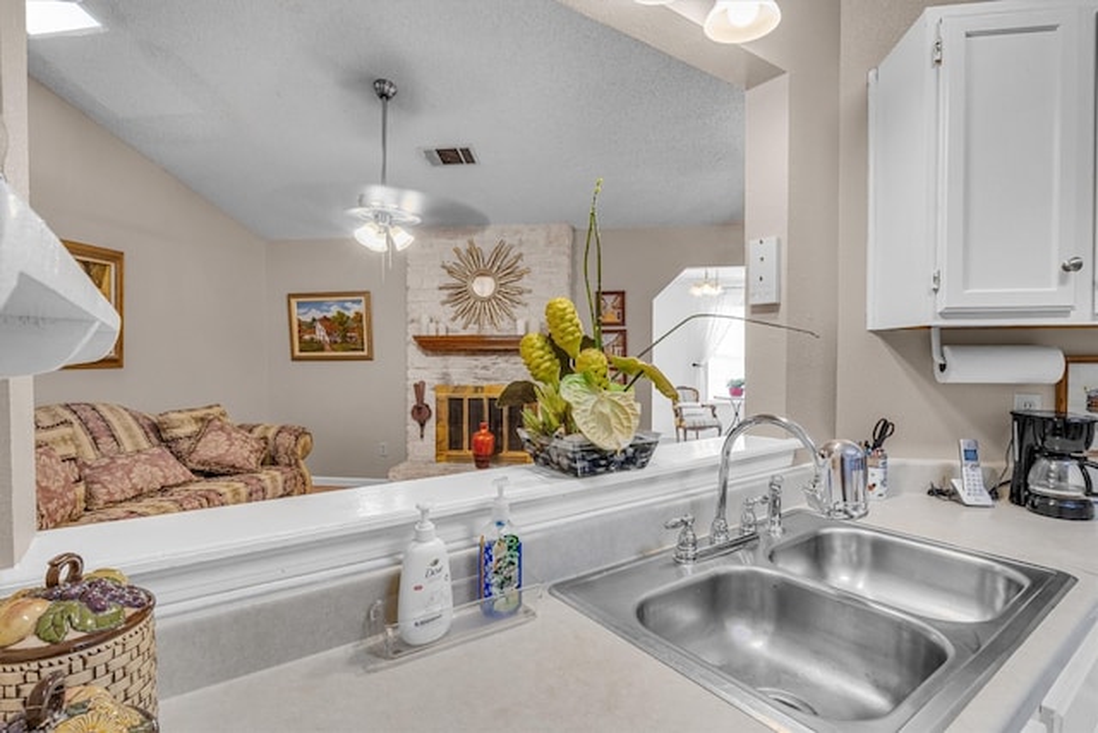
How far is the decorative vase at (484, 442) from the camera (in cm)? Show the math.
Opposite edges: (483, 422), (483, 468)
True size: about 40.1 cm
Size in pixels = 468 - 422 = 46 px
Focal length: about 540 px
Depth = focal length * true size / size in pixels = 540 * 40.1 / 46 = 470.7 cm
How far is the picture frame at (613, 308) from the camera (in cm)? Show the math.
Opposite edges: (613, 290), (613, 327)
True size: about 35.6 cm
Size in pixels = 327 - 290 = 37 px
Depth = focal length * true size / size in pixels = 540 * 35.6 / 37 = 519.6 cm
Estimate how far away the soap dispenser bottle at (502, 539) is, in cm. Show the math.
Opposite edges: (500, 477), (500, 617)
True size: about 22.8 cm
Size in pixels = 617 - 477 = 140 px
Depth = focal length * true size / size in pixels = 540 * 22.8 / 140 = 87.9 cm
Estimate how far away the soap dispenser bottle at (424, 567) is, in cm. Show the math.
Opposite edges: (425, 506), (424, 645)
True size: about 20.0 cm
Size in pixels = sqrt((425 - 424)^2 + (645 - 506)^2) = 139 px
Depth = focal length * true size / size in pixels = 540 * 20.0 / 139 = 77.7 cm
